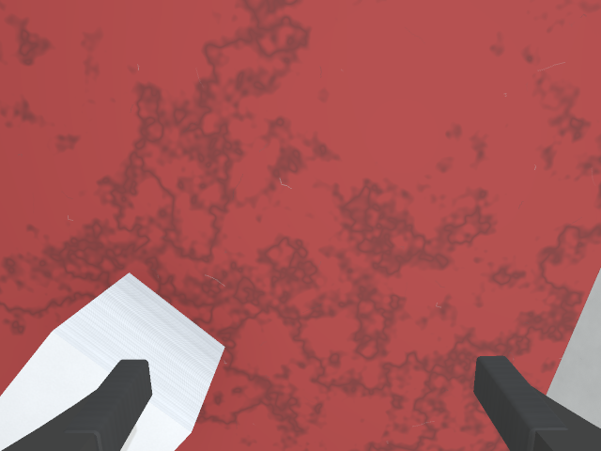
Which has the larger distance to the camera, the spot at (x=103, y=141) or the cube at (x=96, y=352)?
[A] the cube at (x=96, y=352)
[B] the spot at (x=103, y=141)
[B]
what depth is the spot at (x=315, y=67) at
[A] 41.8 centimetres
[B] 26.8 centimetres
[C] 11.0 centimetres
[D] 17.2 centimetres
[D]
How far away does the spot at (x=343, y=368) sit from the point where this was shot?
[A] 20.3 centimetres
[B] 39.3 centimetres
[A]
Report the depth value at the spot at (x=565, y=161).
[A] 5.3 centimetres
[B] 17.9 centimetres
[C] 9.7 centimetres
[B]
